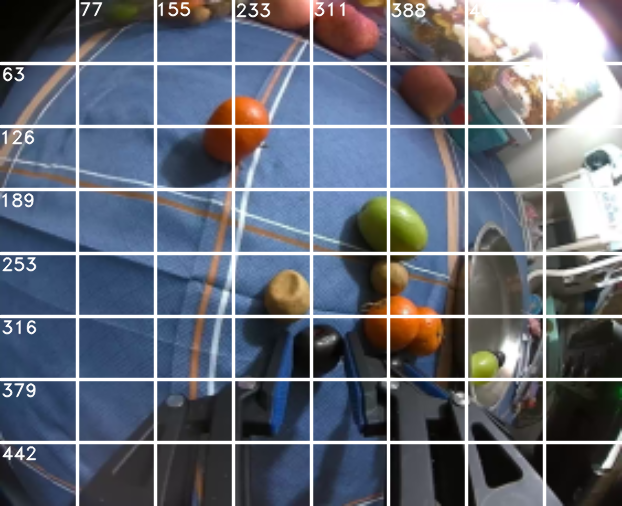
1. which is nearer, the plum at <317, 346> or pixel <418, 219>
It's the plum at <317, 346>.
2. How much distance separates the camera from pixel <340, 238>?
Looks like 153mm.
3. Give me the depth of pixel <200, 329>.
Roughly 107mm from the viewpoint.
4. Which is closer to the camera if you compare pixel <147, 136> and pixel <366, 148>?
Pixel <147, 136>, it seems.
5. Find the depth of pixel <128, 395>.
82mm.
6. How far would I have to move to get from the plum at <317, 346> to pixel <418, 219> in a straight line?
I'd say 103mm.
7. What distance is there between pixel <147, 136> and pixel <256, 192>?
I get 81mm.
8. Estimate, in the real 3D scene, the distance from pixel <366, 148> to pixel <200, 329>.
Straight line: 178mm.
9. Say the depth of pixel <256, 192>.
Depth: 130mm.
